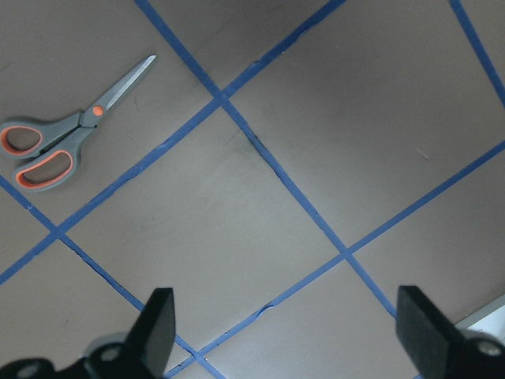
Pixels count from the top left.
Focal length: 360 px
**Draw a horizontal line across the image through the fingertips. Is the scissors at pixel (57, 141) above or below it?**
above

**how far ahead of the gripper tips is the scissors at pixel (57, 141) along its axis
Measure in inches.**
8.2 inches

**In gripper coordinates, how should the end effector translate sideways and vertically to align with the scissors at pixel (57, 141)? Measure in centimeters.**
left 20.6 centimeters and up 8.4 centimeters

